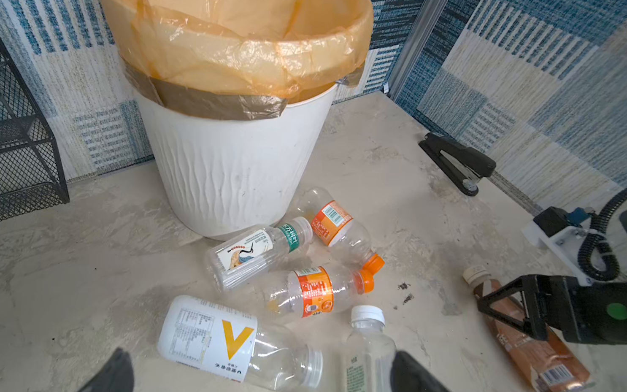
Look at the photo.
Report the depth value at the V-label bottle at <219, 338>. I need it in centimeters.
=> around 28.5 cm
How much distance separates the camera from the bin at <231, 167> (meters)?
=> around 0.296 m
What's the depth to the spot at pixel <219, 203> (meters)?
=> around 0.347 m
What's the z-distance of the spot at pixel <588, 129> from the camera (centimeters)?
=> around 60.2 cm
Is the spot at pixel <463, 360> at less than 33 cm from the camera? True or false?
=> false
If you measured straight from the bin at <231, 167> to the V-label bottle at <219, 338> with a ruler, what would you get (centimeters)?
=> around 17.2 cm
